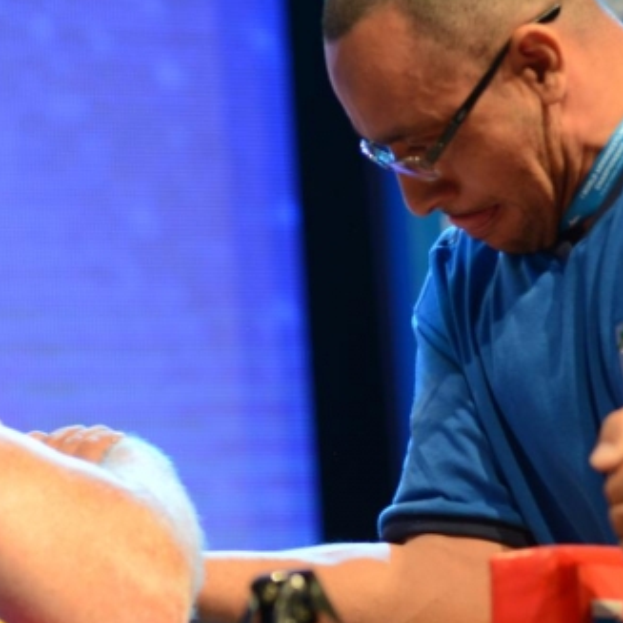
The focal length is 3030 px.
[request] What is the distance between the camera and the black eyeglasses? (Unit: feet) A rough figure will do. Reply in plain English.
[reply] I'd estimate 7 ft.
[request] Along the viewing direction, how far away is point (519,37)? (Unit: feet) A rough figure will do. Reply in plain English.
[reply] Its depth is about 7 ft.
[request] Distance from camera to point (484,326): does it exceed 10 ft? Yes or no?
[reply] No
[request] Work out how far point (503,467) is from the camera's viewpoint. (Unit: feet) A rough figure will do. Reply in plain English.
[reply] Point (503,467) sits about 7 ft away.
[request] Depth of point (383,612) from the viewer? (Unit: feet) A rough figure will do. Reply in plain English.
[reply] Roughly 7 ft.
